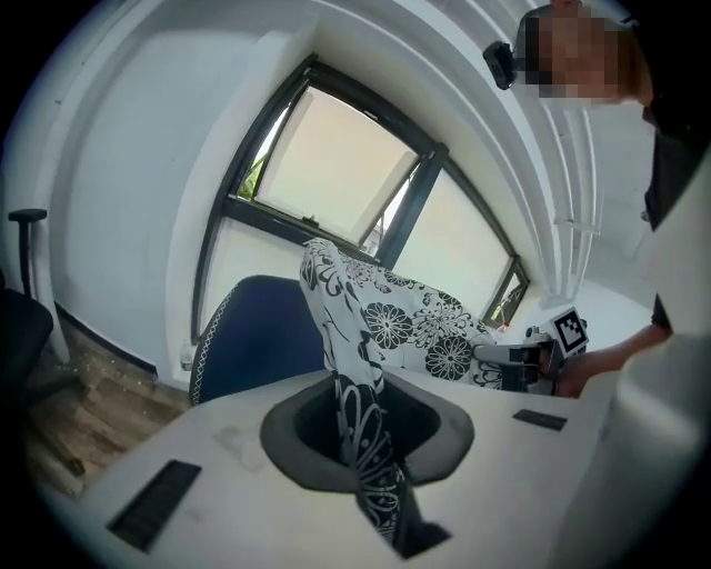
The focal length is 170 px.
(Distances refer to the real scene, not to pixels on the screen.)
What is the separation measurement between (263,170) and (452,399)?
3.141 ft

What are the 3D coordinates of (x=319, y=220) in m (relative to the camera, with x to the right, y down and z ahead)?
(-0.193, -0.330, 0.821)

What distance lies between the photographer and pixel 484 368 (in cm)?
20.4

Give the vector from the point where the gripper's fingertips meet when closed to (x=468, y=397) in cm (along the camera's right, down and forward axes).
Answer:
(4.0, -0.4, -5.3)

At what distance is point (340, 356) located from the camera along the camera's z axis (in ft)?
0.290

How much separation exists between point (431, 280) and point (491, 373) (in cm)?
99.3

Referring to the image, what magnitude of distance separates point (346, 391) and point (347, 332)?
0.108 ft

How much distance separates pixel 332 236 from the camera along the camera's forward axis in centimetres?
84.8

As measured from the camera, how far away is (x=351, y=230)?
88.8 cm

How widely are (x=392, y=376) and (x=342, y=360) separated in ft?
0.099

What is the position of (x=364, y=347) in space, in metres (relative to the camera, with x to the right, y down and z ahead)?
(0.005, 0.036, 0.092)

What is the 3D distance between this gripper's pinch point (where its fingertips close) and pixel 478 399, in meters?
0.071

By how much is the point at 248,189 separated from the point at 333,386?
0.922 metres

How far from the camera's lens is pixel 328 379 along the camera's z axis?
8.4 cm

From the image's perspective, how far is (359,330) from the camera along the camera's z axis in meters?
0.095

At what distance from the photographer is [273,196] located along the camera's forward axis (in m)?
0.711

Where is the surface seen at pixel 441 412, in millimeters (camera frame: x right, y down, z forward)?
(34, 51, 53)

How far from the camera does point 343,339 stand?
9.3cm

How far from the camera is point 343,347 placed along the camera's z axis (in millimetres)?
91

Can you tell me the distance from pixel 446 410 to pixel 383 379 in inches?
1.59
